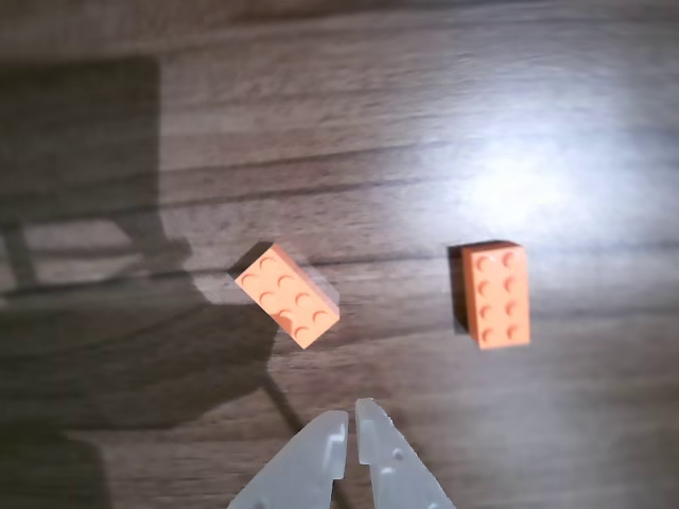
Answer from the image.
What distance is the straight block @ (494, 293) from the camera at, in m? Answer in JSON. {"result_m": 0.113}
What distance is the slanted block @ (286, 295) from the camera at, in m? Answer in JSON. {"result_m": 0.115}
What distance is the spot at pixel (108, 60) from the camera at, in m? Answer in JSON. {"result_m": 0.110}
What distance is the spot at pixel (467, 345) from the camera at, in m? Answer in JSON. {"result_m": 0.130}
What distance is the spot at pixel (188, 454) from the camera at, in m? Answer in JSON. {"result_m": 0.141}
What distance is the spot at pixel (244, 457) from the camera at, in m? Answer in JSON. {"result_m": 0.142}
